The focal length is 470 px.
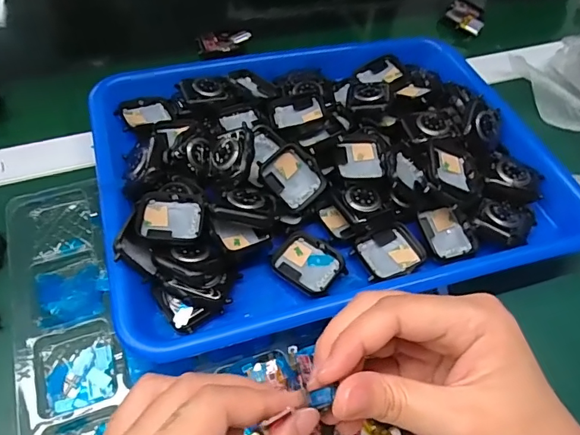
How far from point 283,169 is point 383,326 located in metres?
0.16

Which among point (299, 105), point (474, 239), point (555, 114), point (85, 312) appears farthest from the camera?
point (555, 114)

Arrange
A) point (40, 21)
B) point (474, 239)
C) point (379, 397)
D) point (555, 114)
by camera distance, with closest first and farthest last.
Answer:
point (379, 397)
point (474, 239)
point (555, 114)
point (40, 21)

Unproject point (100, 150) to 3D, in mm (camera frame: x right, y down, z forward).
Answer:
(-136, -48, 329)

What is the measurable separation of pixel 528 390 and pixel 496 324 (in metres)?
0.03

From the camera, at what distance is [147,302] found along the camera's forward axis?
27.8 cm

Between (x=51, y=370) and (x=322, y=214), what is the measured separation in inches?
7.97

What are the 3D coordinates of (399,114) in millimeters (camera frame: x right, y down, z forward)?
(87, -82, 380)

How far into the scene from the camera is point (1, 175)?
0.36m

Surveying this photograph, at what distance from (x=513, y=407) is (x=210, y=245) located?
181 millimetres

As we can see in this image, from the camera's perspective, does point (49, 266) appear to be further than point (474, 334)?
Yes

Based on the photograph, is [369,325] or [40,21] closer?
[369,325]

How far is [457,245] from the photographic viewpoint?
1.090ft

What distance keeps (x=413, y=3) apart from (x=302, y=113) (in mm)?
1274

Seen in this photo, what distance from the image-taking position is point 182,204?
307 mm

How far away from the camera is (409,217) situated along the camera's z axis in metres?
0.34

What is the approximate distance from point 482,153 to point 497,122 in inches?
1.49

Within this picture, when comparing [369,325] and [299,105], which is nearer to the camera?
[369,325]

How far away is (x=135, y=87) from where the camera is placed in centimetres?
37.6

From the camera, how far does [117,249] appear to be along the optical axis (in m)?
0.27

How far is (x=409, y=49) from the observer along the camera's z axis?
0.44 metres

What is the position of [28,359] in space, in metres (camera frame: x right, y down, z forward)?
(-0.154, 0.084, 0.268)

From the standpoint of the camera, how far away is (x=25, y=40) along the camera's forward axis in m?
1.04
